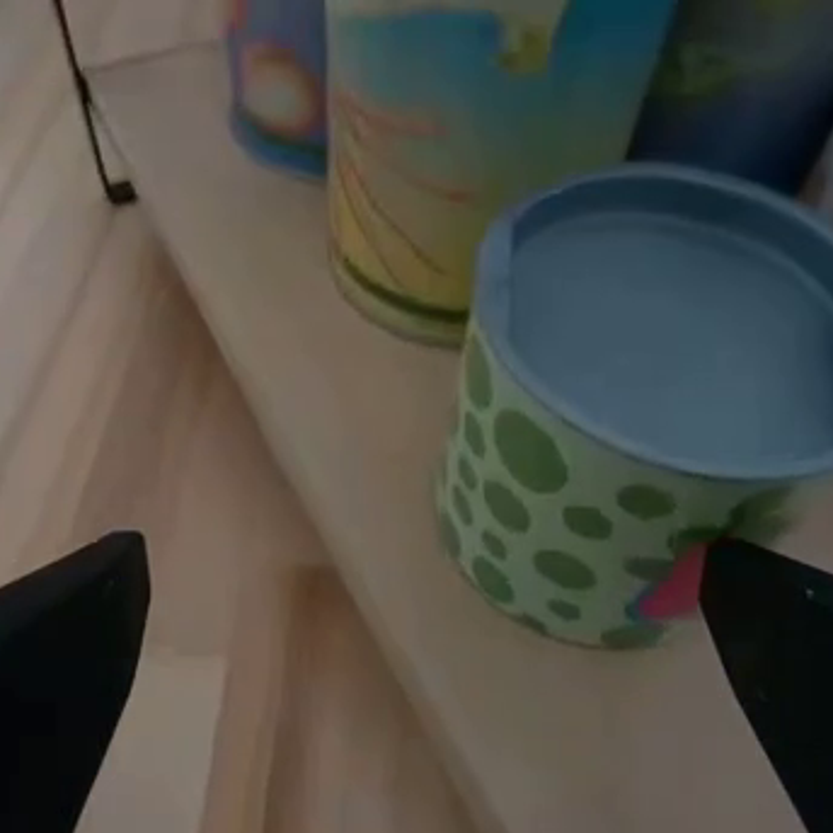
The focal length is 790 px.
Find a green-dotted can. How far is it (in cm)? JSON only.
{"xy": [657, 398], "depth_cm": 11.0}
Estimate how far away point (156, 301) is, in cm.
25.0
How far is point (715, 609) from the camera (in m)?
0.107
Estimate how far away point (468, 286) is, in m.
0.168
